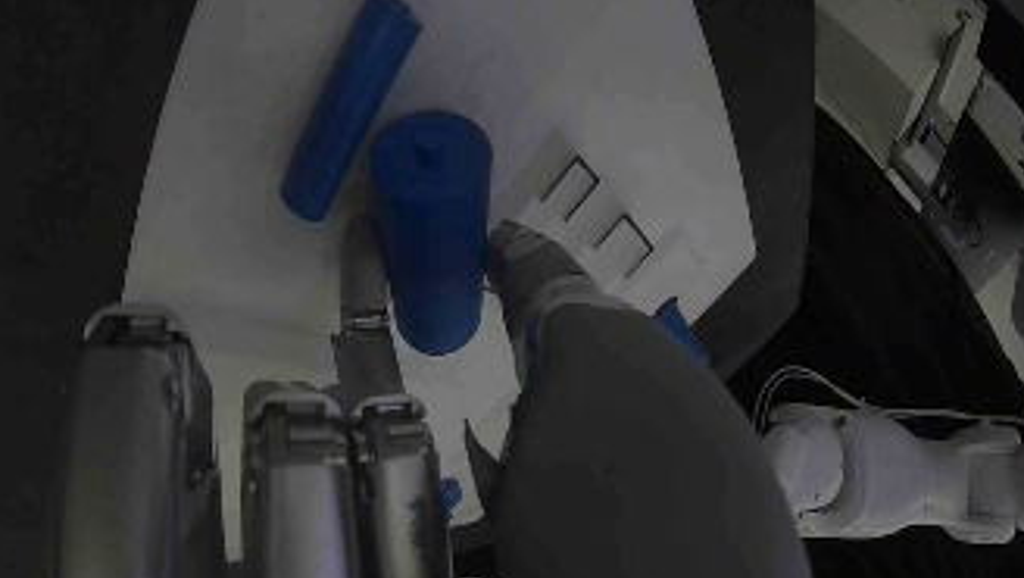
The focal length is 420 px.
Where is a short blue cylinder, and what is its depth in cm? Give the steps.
Location: (385, 32)
Edge pixels: (295, 210), (400, 1)
Apparent span = sqrt((400 - 295)^2 + (210 - 1)^2) = 234 px
Actual span: about 5.0 cm
Depth = focal length * actual span / apparent span = 420 * 5.0 / 234 = 9.0 cm
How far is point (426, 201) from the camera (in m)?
0.10
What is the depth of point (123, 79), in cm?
7.3
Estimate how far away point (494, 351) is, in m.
0.23
